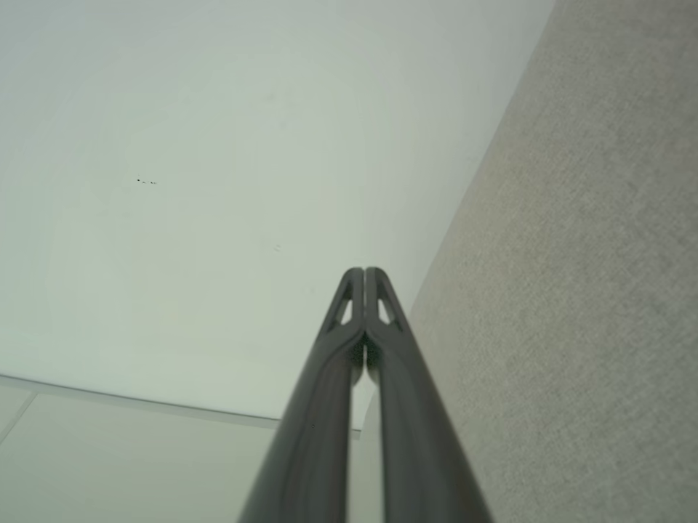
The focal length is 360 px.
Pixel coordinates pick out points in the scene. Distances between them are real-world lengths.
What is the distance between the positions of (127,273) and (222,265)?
0.225m

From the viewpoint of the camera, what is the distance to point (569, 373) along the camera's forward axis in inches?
7.52

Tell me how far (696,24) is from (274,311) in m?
0.810

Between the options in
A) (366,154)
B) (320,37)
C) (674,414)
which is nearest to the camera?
(674,414)

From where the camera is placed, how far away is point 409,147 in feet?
1.974

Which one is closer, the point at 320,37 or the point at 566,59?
the point at 566,59

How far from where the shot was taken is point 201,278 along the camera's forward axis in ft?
2.642

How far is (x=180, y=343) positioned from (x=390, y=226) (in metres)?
0.636

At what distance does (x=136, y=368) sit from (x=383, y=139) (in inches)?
36.15

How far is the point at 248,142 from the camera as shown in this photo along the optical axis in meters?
0.615

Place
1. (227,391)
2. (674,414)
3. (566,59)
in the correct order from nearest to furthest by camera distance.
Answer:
(674,414), (566,59), (227,391)

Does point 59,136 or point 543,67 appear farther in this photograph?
point 59,136

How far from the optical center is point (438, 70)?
20.78 inches

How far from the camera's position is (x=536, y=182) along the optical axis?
255 millimetres

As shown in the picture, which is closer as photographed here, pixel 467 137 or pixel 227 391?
pixel 467 137

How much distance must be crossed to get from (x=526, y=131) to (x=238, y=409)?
1.094 metres

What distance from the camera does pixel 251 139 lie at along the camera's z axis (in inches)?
24.08

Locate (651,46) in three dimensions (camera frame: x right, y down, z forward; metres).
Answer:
(0.160, -0.114, 0.174)

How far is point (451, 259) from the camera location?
1.307 feet

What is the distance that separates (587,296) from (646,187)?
0.203 ft

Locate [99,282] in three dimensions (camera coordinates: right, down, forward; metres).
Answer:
(-0.571, 0.049, 0.827)

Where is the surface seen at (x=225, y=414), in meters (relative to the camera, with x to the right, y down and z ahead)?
(-0.371, 0.461, 1.087)

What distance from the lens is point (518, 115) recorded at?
1.022 ft
